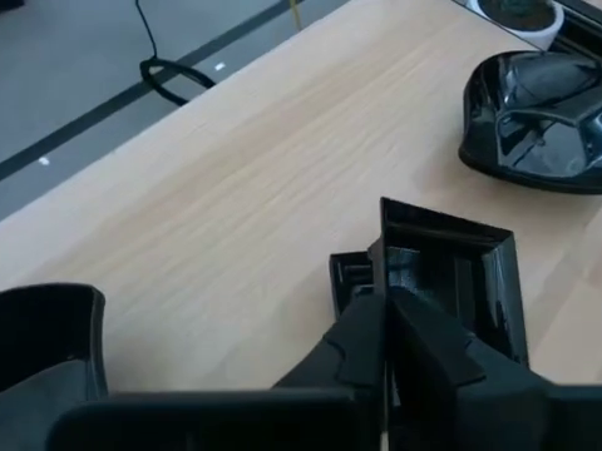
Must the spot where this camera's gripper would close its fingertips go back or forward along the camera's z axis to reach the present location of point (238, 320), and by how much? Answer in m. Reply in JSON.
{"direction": "forward", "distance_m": 0.197}

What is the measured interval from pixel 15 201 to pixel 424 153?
4.369 feet

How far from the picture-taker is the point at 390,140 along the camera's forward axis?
37.3cm

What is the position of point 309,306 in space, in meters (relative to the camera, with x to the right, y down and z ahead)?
(0.007, 0.061, 0.305)

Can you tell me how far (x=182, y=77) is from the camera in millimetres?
1542

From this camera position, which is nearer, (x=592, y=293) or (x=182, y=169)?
(x=592, y=293)

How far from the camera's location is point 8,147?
139.7 cm

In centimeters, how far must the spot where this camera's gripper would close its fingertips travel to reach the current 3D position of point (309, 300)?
20.4

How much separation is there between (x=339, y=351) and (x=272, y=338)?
236 millimetres

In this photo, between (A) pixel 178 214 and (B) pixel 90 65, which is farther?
(B) pixel 90 65

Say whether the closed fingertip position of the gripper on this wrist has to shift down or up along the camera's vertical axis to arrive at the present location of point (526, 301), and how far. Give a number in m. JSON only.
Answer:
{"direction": "down", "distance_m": 0.037}

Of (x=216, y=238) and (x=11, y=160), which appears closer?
(x=216, y=238)

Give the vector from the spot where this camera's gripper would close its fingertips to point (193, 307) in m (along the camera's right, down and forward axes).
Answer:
(-0.101, 0.041, 0.205)

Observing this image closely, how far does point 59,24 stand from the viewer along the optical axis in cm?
167.5

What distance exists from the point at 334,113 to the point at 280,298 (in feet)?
0.626

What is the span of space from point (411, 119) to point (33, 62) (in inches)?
66.29

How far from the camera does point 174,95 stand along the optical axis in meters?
1.477

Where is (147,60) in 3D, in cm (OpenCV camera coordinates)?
(-55.9, -60.5, 155.5)

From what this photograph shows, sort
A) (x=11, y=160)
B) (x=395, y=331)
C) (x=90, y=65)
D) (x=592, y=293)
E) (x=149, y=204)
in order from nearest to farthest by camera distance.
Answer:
(x=395, y=331) < (x=592, y=293) < (x=149, y=204) < (x=11, y=160) < (x=90, y=65)

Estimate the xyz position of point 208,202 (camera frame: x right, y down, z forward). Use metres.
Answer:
(-0.078, -0.020, 0.358)

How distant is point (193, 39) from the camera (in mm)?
1637

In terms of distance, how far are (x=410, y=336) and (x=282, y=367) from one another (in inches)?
8.81

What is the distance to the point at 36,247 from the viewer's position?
1.144 ft

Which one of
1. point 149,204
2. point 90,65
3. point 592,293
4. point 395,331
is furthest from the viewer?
point 90,65

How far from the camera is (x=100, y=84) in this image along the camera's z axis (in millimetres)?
1523

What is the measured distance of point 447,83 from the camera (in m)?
0.400

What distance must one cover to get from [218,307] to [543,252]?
259mm
